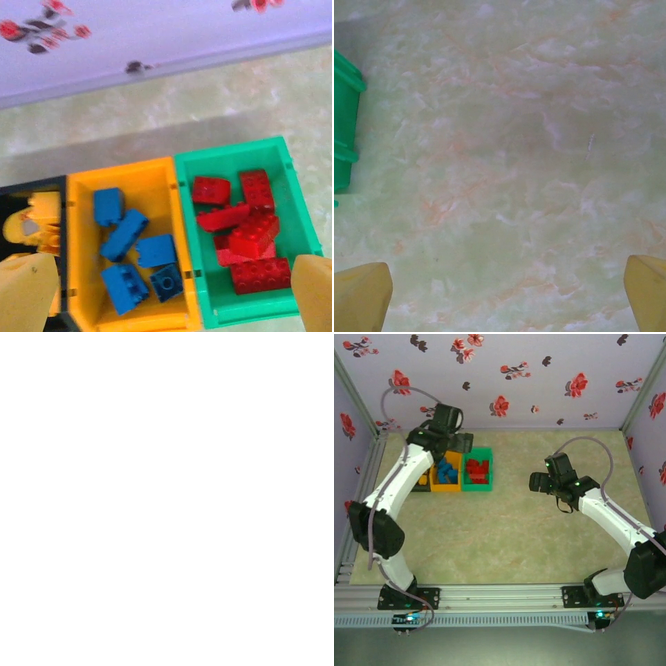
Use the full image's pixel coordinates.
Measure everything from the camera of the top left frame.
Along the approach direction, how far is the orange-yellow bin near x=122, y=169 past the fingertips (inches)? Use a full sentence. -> The forward offset of the orange-yellow bin near x=122, y=169 from the gripper's fingertips along the gripper's axis is 7.5 in.
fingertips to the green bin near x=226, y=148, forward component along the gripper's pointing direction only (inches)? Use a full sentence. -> Only counting the approach direction, the green bin near x=226, y=148 is forward of the fingertip plane by 7.8 in.
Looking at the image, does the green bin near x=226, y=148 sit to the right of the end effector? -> Yep.
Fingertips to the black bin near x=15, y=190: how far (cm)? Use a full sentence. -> The gap between the jaw tips and the black bin near x=15, y=190 is about 27.6 cm.
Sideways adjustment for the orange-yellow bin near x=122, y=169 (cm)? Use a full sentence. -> For the fingers to line up with the orange-yellow bin near x=122, y=169, the hand should shift 5.8 cm to the left.
